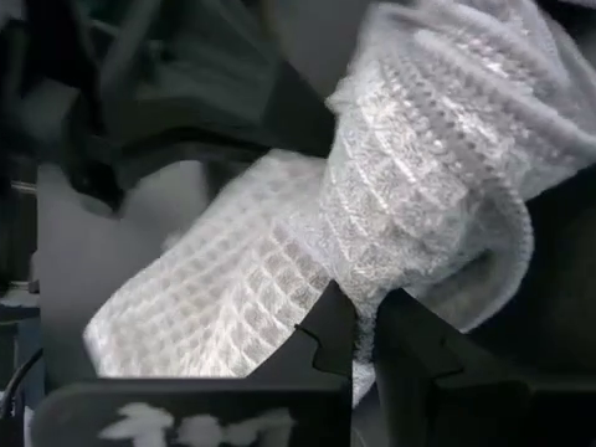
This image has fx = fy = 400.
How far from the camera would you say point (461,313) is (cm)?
Approx. 10.8 cm.
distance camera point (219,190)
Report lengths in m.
Approx. 0.206 m.
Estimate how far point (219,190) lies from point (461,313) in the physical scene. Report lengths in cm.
Approx. 13.6 cm.
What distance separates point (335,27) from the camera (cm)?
Approx. 17.0 cm.
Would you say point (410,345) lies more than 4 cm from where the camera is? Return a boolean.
True
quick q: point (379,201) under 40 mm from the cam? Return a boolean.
False
